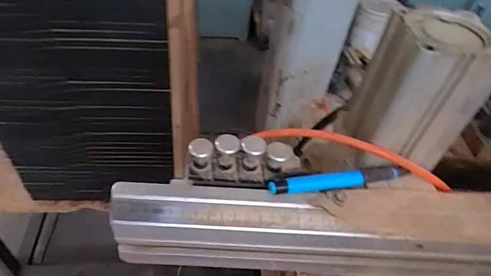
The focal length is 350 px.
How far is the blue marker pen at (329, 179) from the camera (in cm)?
29.2
